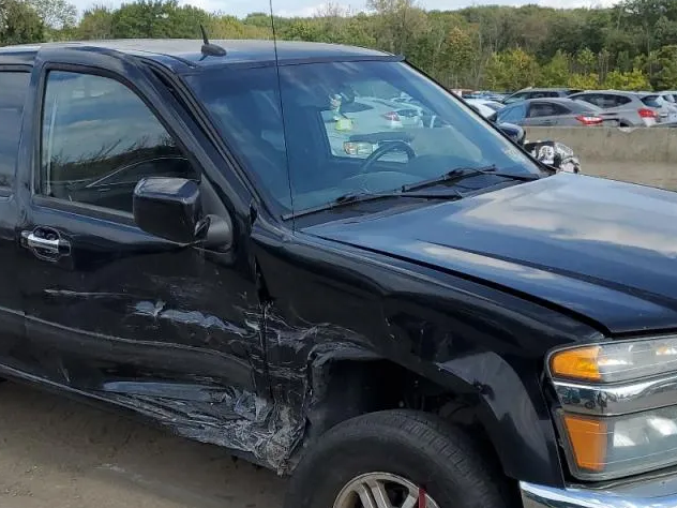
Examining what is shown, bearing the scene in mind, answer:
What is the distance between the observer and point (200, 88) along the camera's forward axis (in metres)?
4.37

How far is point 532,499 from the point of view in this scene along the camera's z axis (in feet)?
10.6

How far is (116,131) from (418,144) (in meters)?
1.20

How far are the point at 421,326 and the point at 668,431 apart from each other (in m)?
0.76

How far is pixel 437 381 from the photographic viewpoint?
11.3 feet

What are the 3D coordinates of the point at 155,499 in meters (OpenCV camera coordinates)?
(-0.79, 1.07, 4.95)

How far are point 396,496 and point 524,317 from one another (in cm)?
76

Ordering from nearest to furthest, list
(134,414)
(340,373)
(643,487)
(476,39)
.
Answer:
(643,487) → (340,373) → (134,414) → (476,39)

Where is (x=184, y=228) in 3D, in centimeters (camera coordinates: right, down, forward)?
(-52, -8, 395)

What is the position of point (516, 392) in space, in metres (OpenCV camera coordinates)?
(0.50, 0.39, 3.25)

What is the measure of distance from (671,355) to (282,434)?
1440mm

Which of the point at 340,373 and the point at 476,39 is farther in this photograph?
the point at 476,39

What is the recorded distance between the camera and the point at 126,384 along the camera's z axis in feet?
14.9

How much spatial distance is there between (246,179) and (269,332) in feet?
1.81

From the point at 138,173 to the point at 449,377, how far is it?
1635 millimetres

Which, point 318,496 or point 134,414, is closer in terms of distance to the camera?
point 318,496

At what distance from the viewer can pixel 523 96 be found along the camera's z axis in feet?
114

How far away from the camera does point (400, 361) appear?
354 cm

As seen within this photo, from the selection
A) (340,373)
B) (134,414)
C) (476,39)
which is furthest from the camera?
(476,39)

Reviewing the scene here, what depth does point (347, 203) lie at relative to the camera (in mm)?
4163

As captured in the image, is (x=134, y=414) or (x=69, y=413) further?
(x=69, y=413)

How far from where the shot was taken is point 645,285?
341cm

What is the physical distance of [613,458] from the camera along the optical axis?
3176mm
